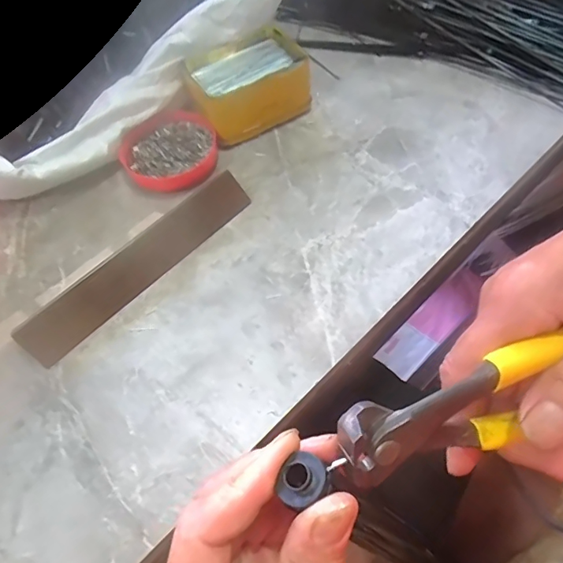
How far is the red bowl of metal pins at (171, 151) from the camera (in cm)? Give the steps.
Edges: (118, 151), (218, 151)
Real size ~ 9.6 cm
Apparent size = 218 - 118 = 100 px
Focal length ~ 480 px
Depth = focal length * real size / apparent size = 480 * 9.6 / 100 = 46.1 cm
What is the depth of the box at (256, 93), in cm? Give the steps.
Edges: (197, 108), (308, 59)
Real size ~ 12.1 cm
Apparent size = sqrt((308 - 197)**2 + (108 - 59)**2) = 121 px
Depth = focal length * real size / apparent size = 480 * 12.1 / 121 = 48.0 cm
